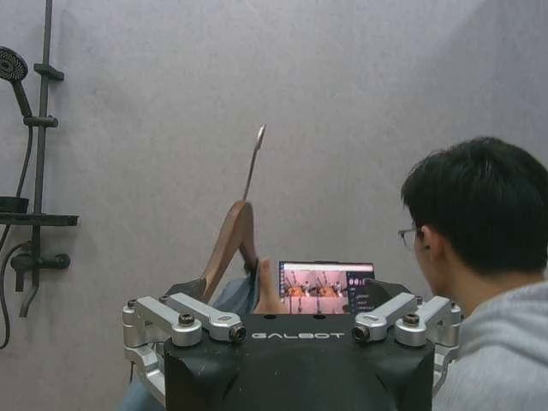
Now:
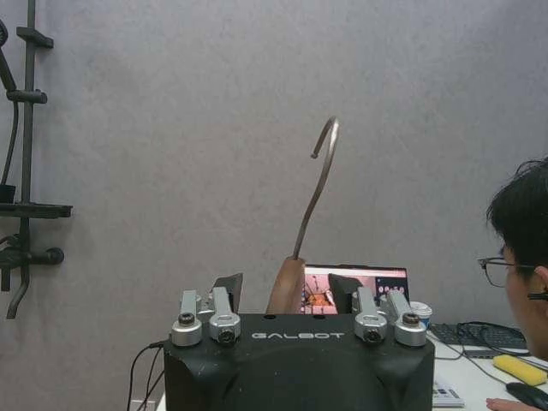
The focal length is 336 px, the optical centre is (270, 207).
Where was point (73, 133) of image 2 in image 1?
[80, 152]
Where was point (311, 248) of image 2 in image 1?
[290, 248]
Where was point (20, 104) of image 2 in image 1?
[34, 128]
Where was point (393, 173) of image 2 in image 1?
[361, 182]
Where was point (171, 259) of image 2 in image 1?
[167, 262]
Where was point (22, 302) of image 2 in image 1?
[33, 303]
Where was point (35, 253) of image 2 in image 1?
[45, 258]
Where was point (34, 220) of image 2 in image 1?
[45, 228]
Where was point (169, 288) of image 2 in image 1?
[164, 288]
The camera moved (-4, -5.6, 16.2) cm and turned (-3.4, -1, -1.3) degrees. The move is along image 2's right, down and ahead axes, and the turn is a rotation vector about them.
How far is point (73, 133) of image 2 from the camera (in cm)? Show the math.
Match in image 1: (80, 152)
Lens distortion: small
With the camera's turn undone = (80, 152) rotated by (3.4, 1, 1.3) degrees = (87, 128)
Shift in x = 87 - 73 = 14 px
Pixels from centre = 87 - 270 = -183 px
Depth = (focal length * move right - pixels from centre * move ahead) / shift = (336 * (-4) - (-183) * 16.2) / 14 = (-1344 - (-2964.6)) / 14 = 1620.6 / 14 = 115.8 cm
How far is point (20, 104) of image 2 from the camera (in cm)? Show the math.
Match in image 1: (34, 128)
Lens distortion: small
With the camera's turn undone = (34, 128) rotated by (3.4, 1, 1.3) degrees = (41, 102)
Shift in x = 41 - 20 = 21 px
Pixels from centre = 41 - 270 = -229 px
Depth = (focal length * move right - pixels from centre * move ahead) / shift = (336 * (-4) - (-229) * 16.2) / 21 = (-1344 - (-3709.8)) / 21 = 2365.8 / 21 = 112.7 cm
